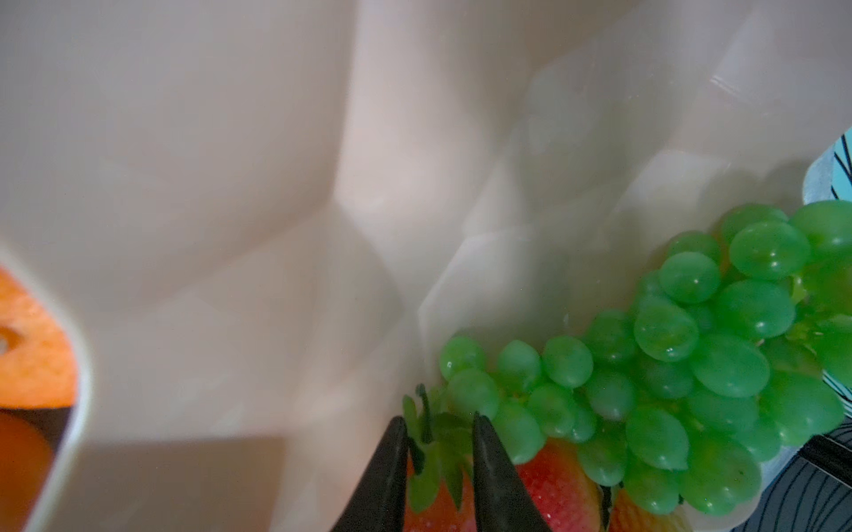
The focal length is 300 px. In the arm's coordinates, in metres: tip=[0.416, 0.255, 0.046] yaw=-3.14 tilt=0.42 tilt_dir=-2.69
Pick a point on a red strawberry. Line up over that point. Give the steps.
Red strawberry: pixel (553, 475)
Where the gripper would land: (434, 433)
Error right in the picture ~ 0.048 m
Error up in the picture ~ -0.032 m
Picture right, in the arm's axes = (cos(yaw), sin(yaw)) = (cos(-3.14), sin(-3.14)) = (-1.000, -0.002)
Picture up, in the arm's axes = (-sin(yaw), cos(yaw)) = (0.002, -1.000)
Move = error right * picture right + error up * picture up = 0.048 * (-1.000, -0.002) + (-0.032) * (0.002, -1.000) = (-0.048, 0.032) m
Target = tip + move = (0.416, 0.255) + (-0.048, 0.032) = (0.368, 0.287) m
Length of the move = sqrt((-0.048)**2 + 0.032**2) = 0.058 m
Already lined up (within 0.02 m)? 0.058 >= 0.02, so no
